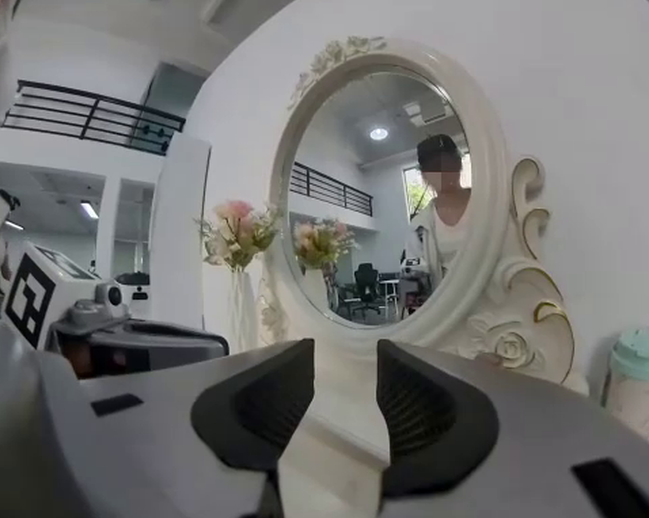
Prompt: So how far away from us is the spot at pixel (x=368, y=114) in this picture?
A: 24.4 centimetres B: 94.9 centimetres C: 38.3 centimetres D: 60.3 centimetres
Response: C

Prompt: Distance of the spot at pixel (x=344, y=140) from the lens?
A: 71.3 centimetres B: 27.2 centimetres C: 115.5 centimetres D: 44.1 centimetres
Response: D

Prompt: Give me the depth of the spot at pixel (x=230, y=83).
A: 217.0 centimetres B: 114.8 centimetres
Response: B

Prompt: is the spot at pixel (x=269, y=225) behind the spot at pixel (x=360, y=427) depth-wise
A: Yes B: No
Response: A

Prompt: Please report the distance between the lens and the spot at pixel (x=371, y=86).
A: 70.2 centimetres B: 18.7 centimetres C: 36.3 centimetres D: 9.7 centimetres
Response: C

